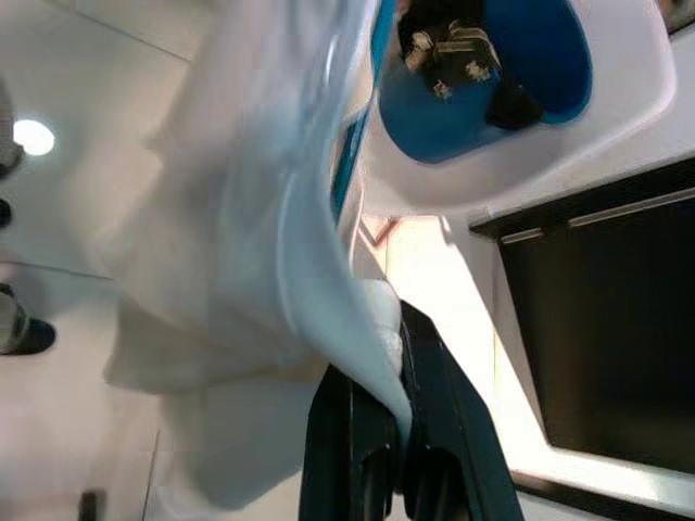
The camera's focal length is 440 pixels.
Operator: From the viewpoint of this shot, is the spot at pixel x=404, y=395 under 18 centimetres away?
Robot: yes
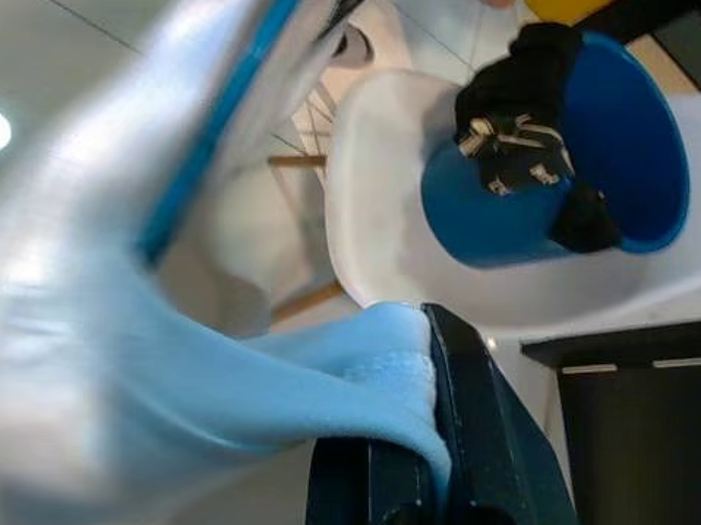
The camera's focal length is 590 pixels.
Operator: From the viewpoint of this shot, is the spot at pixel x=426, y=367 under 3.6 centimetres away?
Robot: no
